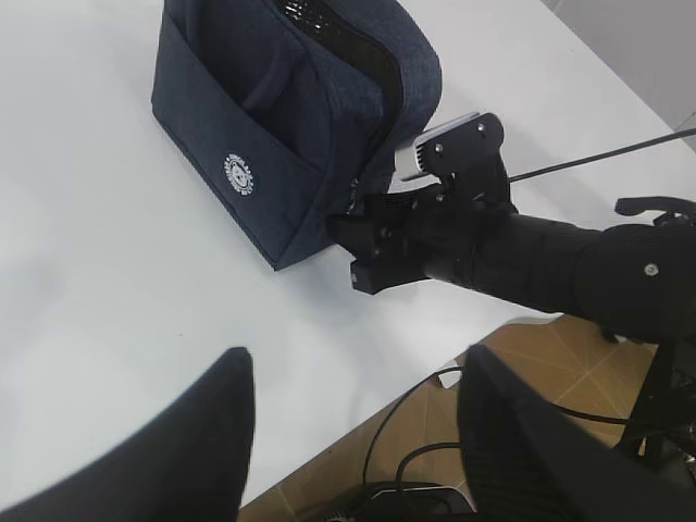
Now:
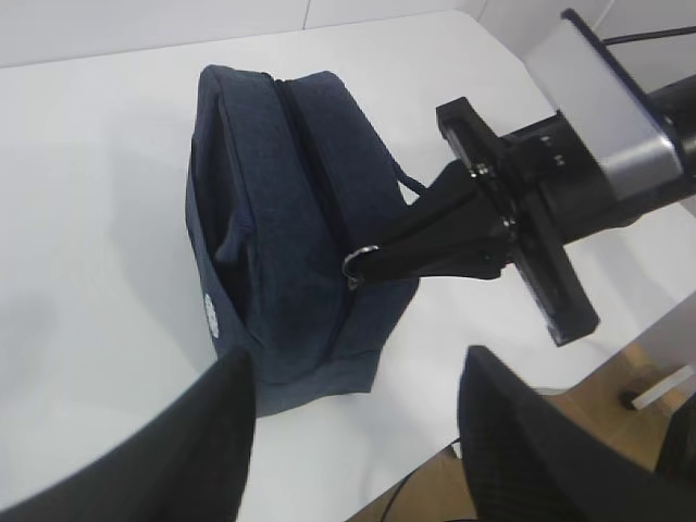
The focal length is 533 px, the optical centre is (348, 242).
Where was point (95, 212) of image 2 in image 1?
[69, 136]
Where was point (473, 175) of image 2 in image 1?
moved
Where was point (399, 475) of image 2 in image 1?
[387, 401]
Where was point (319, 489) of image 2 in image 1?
[308, 414]
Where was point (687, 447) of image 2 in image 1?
[671, 375]
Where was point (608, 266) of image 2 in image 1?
[602, 199]
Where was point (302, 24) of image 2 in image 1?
out of view
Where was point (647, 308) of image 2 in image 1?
hidden
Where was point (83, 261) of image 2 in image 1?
[59, 187]
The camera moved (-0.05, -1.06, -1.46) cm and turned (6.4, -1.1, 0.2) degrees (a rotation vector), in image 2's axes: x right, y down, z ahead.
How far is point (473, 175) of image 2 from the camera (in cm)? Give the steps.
Same point in image 1: it moved, so can't triangulate
Depth by eye ≈ 25.6 cm
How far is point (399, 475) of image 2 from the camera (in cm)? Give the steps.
Same point in image 1: (387, 401)
Lens distortion: small
Corrected for the turn = (387, 401) rotated by (-6.4, 1.1, -0.2) degrees = (400, 469)
Disparity in y = 469 - 475 = -6 px, too small to triangulate
Depth by eye ≈ 44.3 cm
